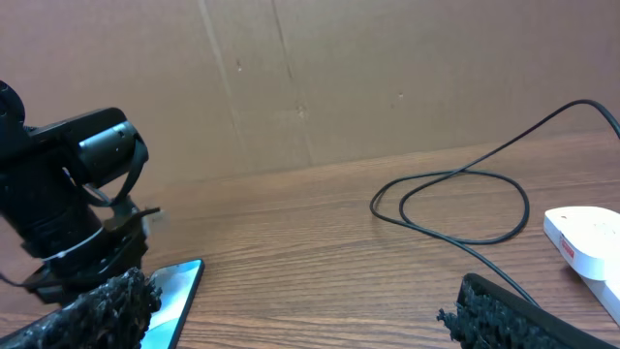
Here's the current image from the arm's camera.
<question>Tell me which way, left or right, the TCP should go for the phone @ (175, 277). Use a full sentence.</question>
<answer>For alignment with the phone @ (175, 277), the direction of travel is left.</answer>
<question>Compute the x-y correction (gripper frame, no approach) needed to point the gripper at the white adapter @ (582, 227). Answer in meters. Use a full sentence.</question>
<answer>Move the gripper 0.255 m to the right and 0.095 m down.</answer>
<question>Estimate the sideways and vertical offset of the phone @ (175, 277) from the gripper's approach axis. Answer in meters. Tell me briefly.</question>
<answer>You'd move 0.175 m to the left and 0.225 m down.</answer>
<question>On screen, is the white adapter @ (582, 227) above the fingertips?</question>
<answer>Yes.</answer>
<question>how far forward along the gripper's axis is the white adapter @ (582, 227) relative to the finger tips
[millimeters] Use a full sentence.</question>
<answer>The approach depth from the fingertips to the white adapter @ (582, 227) is about 172 mm.</answer>
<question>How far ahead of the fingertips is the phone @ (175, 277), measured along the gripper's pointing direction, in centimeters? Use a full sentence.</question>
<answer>Measured along the approach axis, the fingertips are short of the phone @ (175, 277) by 24.5 cm.</answer>
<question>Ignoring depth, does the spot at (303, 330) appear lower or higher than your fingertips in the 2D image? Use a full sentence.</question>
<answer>In the 2D image, the spot at (303, 330) appears lower than the fingertips.</answer>
